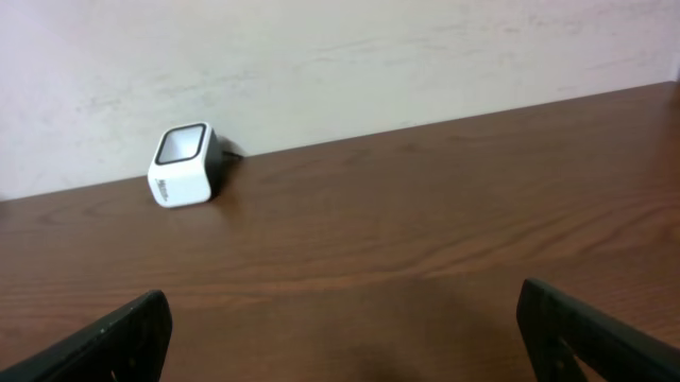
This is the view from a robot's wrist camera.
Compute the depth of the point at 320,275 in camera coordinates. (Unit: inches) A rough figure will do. 13 inches
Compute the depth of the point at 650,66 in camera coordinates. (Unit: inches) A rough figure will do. 21 inches
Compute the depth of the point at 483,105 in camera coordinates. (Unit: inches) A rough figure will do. 23 inches
